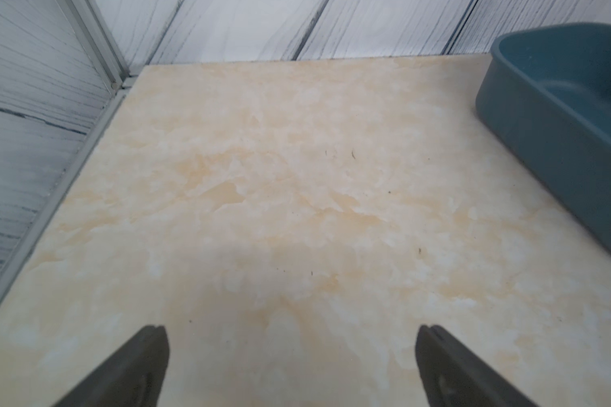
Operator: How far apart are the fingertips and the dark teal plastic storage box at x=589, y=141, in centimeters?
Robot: 26 centimeters
